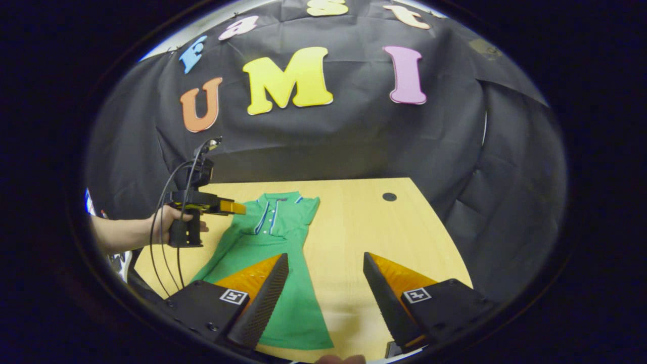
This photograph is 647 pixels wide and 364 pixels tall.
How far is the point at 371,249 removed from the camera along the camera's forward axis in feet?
1.211

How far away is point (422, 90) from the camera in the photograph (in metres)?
0.421

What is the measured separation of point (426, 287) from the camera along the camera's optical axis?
0.210 feet

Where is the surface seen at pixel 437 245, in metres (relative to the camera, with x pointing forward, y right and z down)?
(0.333, 0.307, 0.184)

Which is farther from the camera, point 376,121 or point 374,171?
point 374,171

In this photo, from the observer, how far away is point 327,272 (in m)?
0.323

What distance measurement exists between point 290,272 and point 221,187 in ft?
2.139

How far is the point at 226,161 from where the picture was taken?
681 mm

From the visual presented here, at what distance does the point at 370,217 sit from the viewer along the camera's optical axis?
0.480m

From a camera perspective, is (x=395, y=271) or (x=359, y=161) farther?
(x=359, y=161)

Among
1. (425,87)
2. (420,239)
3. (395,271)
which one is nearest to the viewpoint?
(395,271)

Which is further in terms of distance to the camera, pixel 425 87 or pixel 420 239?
pixel 425 87

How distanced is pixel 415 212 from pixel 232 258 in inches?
22.79

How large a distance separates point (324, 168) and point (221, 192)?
525mm

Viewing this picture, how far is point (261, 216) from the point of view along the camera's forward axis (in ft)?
1.673

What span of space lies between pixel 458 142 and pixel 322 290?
785 mm

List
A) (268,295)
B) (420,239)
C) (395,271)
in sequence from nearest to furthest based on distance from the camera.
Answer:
(268,295) → (395,271) → (420,239)

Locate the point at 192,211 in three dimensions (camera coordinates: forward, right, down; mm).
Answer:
(230, -253, 55)

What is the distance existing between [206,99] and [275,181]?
1.958 feet

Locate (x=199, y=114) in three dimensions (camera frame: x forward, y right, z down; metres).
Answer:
(0.540, -0.617, -0.401)

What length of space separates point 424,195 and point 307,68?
81.9 centimetres

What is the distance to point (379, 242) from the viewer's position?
1.274 feet

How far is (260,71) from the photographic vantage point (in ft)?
1.474
